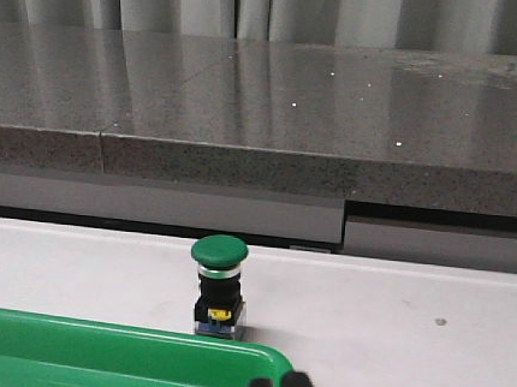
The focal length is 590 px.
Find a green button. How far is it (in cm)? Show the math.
Pixel: (219, 251)
Endpoints: (191, 251), (247, 251)
Apparent size = 247 - 191 = 56 px
Real size ≈ 3.7 cm
Depth = focal length * real size / apparent size = 590 * 3.7 / 56 = 39.0 cm
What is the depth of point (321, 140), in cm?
54.3
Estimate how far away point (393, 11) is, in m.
1.062
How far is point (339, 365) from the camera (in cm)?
41.1
